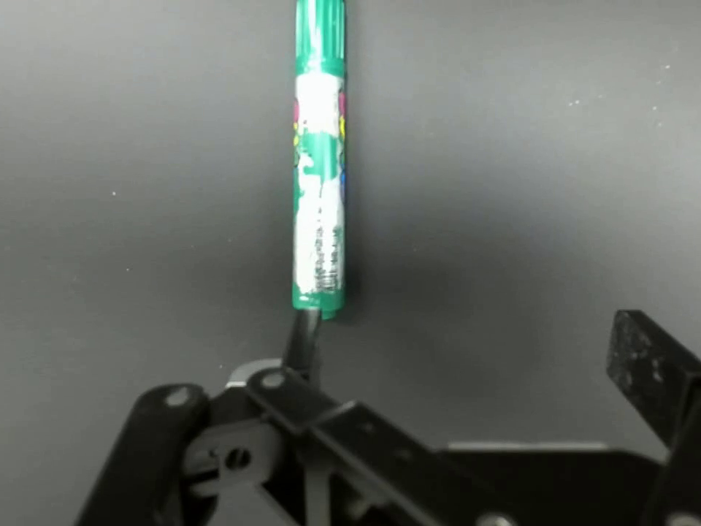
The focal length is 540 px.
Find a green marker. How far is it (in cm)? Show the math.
Location: (319, 68)
Opposite edges: (295, 159), (345, 159)
Span in the image = 345 - 295 = 50 px
True span ≈ 1.7 cm
Depth = focal length * true span / span in the image = 540 * 1.7 / 50 = 18.4 cm
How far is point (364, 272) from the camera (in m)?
0.209
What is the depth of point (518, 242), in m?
0.204
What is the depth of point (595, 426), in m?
0.219
